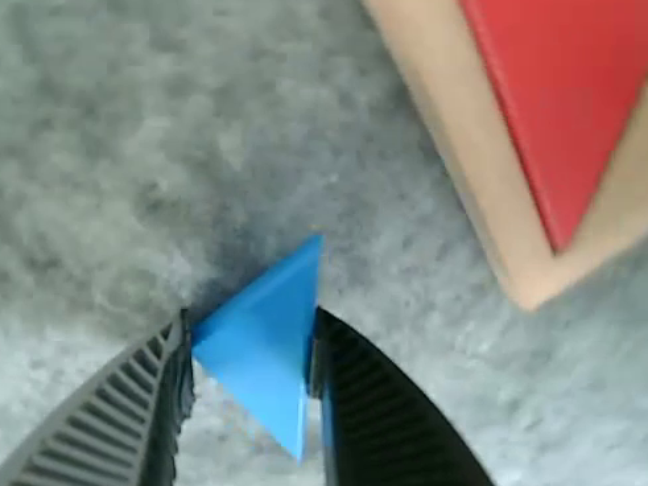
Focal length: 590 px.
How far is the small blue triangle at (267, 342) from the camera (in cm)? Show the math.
Actual size ≈ 2.4 cm
Edge pixels: (193, 336), (311, 347)
Size in the image = √((311 - 193)² + (347 - 336)²) = 119 px
Depth = focal length · actual size / size in the image = 590 · 2.4 / 119 = 11.9 cm
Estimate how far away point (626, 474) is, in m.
0.191
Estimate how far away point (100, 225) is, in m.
0.107
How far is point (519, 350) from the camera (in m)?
0.149
